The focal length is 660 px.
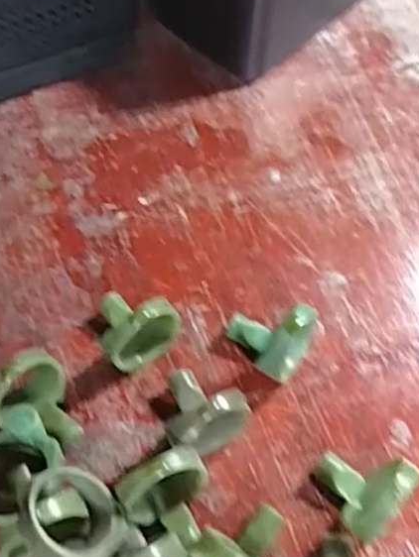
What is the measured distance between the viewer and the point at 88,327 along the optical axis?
211mm

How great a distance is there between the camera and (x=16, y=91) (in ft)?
0.85

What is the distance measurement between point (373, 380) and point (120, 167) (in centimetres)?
11.8

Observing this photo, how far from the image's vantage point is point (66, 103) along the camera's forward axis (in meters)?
0.26

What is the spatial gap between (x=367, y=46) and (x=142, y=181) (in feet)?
0.38

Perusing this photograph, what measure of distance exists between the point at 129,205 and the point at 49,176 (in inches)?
1.24

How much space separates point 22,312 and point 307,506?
107 millimetres

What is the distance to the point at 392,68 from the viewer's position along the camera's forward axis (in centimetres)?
27.0

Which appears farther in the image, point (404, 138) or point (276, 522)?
point (404, 138)

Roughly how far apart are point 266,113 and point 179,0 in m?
0.06

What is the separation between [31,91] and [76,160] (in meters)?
0.04

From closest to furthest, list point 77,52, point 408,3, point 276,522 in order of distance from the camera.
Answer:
point 276,522, point 77,52, point 408,3

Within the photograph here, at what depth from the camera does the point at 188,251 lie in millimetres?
225

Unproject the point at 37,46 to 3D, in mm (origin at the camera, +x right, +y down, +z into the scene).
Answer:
(-64, -86, 246)

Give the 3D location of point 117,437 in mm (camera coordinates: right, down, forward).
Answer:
(-27, 47, 193)

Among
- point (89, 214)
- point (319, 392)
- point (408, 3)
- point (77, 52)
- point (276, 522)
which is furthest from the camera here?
point (408, 3)

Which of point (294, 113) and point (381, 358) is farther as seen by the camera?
point (294, 113)

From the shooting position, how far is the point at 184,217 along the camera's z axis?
0.23 m

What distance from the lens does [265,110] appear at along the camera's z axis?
25.6cm

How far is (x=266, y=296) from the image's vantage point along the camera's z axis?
217 millimetres

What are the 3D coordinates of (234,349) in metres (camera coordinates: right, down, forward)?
(0.008, 0.023, 0.207)

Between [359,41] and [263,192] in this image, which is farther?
[359,41]

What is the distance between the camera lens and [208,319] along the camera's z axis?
0.697ft
